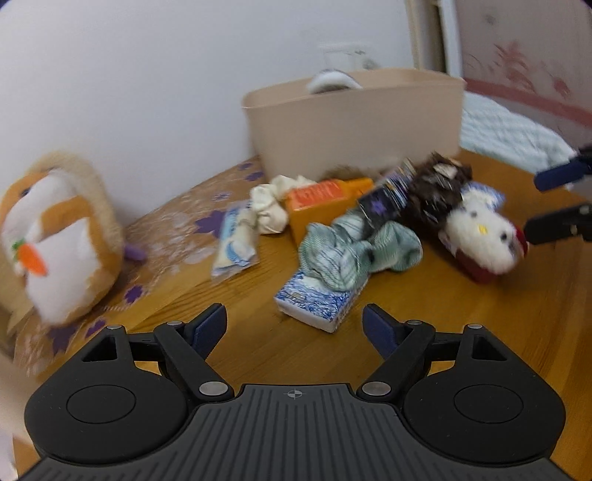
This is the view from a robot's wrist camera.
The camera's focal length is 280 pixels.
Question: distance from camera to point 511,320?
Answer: 14.9 cm

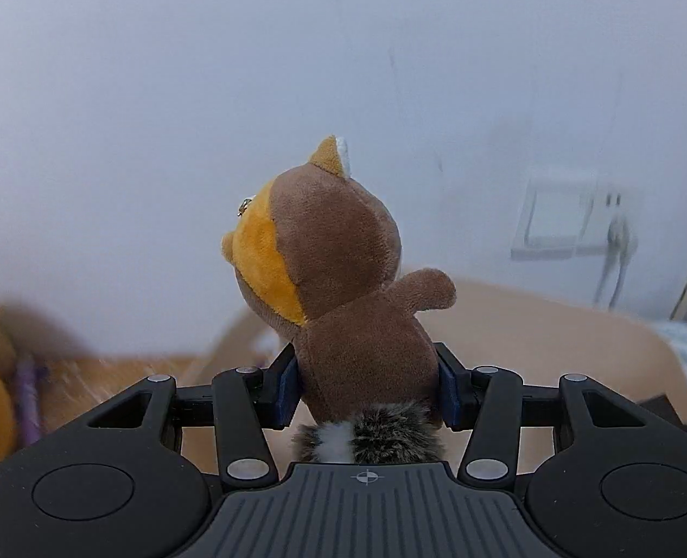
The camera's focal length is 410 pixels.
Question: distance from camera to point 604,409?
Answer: 7.7 cm

